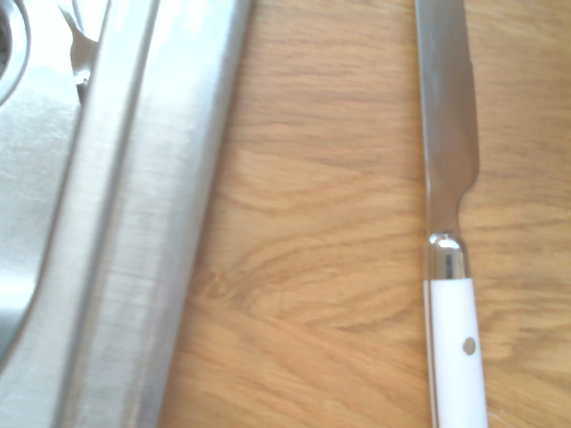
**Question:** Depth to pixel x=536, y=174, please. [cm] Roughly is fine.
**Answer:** 18 centimetres.

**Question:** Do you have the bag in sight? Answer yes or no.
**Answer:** No.

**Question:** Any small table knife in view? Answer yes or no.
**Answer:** Yes.

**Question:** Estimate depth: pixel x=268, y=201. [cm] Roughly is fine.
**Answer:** 18 centimetres.

